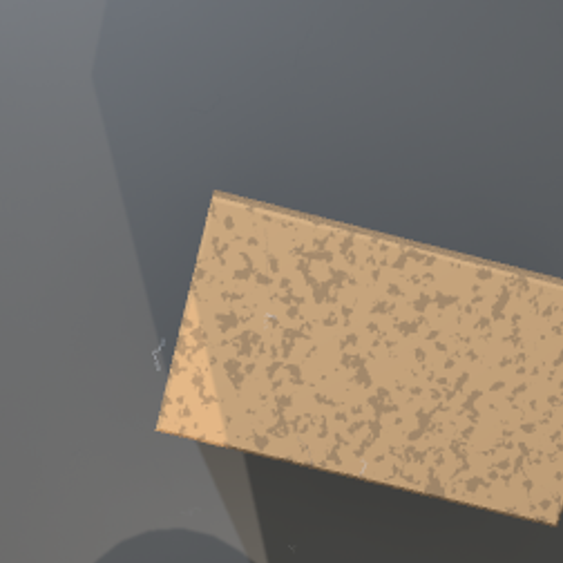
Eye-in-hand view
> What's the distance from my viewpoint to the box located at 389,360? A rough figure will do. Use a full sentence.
In this image, the depth of the box located at 389,360 is roughly 7 inches.
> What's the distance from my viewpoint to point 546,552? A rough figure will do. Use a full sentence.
In this image, the depth of point 546,552 is roughly 10 inches.
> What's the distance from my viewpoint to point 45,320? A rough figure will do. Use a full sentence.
In this image, the depth of point 45,320 is roughly 9 inches.
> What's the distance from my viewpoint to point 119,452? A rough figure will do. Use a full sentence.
In this image, the depth of point 119,452 is roughly 9 inches.
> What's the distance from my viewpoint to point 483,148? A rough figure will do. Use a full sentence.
In this image, the depth of point 483,148 is roughly 9 inches.
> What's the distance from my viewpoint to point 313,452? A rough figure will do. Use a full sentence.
In this image, the depth of point 313,452 is roughly 7 inches.
